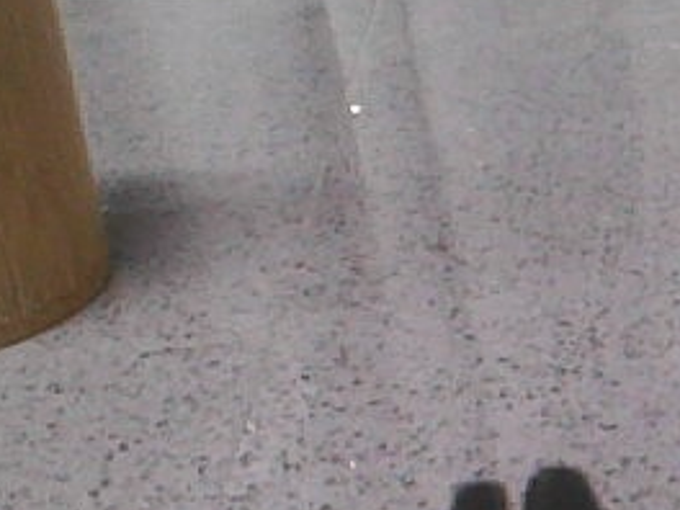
[request] If you measured from the camera, would pixel <452, 482> or pixel <276, 336> be closer?
[reply] I'd say pixel <452, 482>.
[request] In this image, is pixel <60, 186> over 20 inches away from the camera?
[reply] No
[request] Judging from the image, how far is pixel <276, 336> from pixel <212, 148>?
[reply] I'd say 5.9 inches.
[request] closest to cam between pixel <212, 148> and pixel <338, 423>?
[reply] I'd say pixel <338, 423>.
[request] how far pixel <60, 186> from pixel <338, 423>
[reply] Roughly 4.2 inches.
